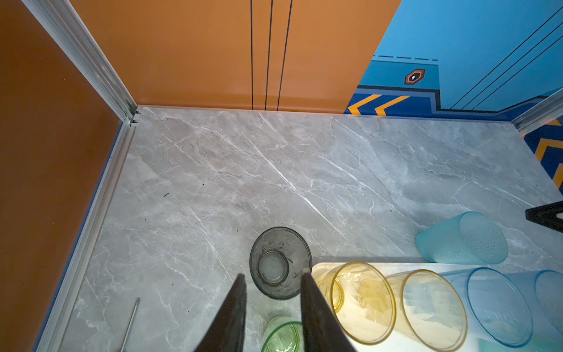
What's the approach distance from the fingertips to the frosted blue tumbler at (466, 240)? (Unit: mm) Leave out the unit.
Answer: 176
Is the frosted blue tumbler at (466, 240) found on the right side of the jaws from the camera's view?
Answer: Yep.
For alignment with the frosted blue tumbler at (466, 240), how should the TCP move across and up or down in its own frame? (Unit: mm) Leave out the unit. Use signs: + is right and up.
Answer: (317, -149)
